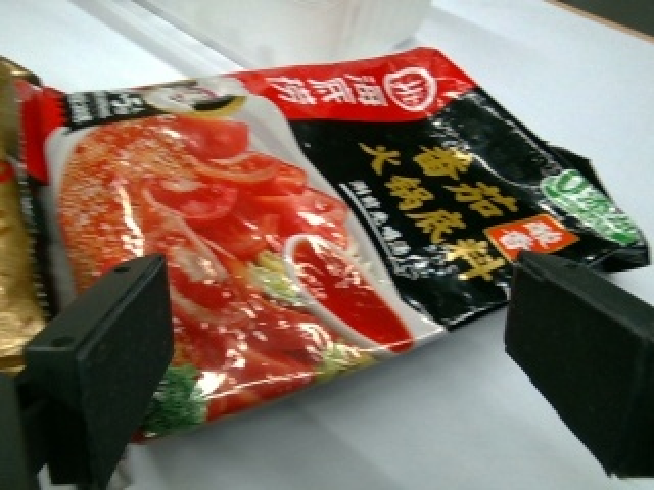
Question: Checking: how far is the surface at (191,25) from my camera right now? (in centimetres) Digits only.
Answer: 26.1

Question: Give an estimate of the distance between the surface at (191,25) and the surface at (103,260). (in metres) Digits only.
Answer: 0.198

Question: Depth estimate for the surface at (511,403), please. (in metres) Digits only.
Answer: 0.153

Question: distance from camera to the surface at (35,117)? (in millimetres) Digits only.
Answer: 150

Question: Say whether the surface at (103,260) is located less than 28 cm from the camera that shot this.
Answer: Yes

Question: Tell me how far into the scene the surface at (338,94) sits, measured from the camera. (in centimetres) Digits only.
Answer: 19.5

